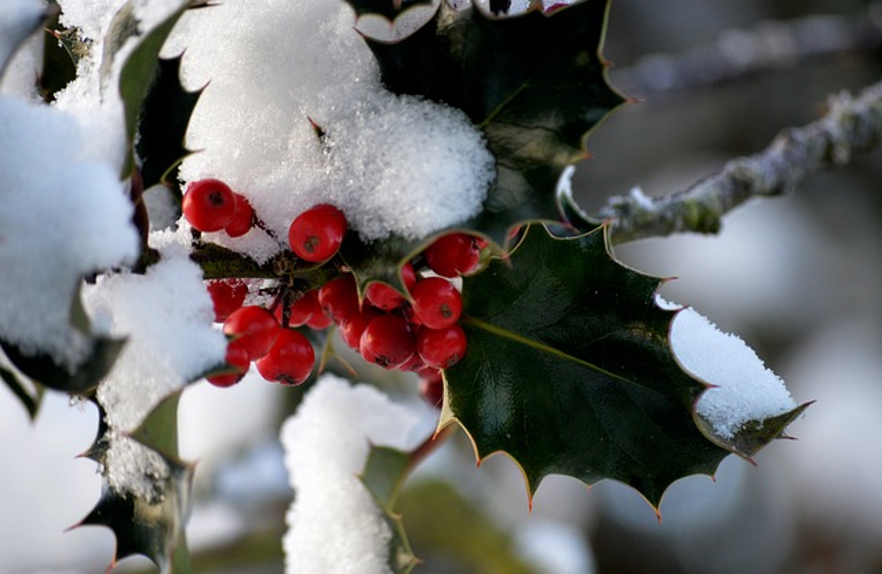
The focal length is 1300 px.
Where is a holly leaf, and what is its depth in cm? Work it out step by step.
Pixel: (580, 372)
Opposite edges: (465, 278), (713, 471)
Apparent size = √((713 - 465)² + (471 - 278)²) = 314 px
Physical size ≈ 4.7 cm
Depth = focal length · physical size / apparent size = 1300 · 4.7 / 314 = 19.5 cm
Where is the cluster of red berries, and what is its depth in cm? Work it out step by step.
Pixel: (338, 300)
Opposite edges: (211, 281), (465, 333)
Apparent size = √((465 - 211)² + (333 - 281)²) = 259 px
Physical size ≈ 3.8 cm
Depth = focal length · physical size / apparent size = 1300 · 3.8 / 259 = 19.1 cm
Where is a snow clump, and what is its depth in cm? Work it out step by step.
Pixel: (726, 375)
Opposite edges: (662, 302), (765, 419)
Apparent size = √((765 - 662)² + (419 - 302)²) = 156 px
Physical size ≈ 2.3 cm
Depth = focal length · physical size / apparent size = 1300 · 2.3 / 156 = 19.2 cm
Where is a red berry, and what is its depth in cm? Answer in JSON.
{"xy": [288, 358], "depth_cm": 19.2}
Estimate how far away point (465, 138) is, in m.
0.174
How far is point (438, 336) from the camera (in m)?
0.193
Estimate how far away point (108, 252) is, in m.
0.156
